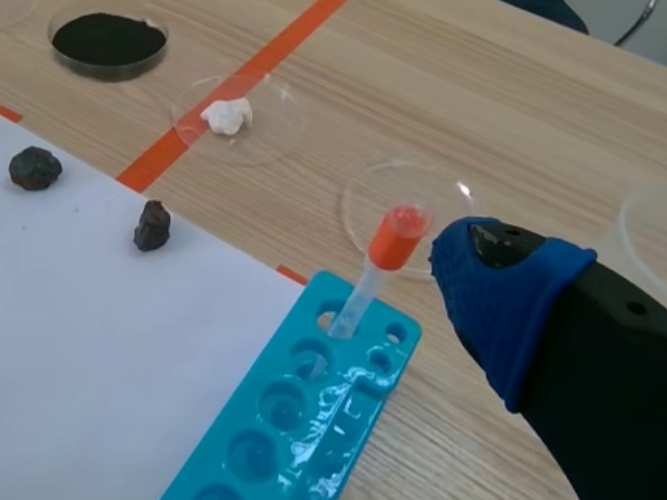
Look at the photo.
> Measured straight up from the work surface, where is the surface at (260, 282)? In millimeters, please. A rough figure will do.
0
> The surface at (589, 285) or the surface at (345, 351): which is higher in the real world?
surface at (589, 285)
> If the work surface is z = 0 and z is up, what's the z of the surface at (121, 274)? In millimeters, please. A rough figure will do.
0
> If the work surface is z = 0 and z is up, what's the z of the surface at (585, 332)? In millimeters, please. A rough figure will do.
216
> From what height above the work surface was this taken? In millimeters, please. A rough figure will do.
284
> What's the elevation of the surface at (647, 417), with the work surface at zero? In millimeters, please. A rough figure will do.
217
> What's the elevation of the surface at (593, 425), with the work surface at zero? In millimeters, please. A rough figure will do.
207
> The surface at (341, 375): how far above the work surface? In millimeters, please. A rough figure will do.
22
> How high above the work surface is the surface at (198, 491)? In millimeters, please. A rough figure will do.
17
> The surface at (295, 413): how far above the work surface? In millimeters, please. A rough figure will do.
16
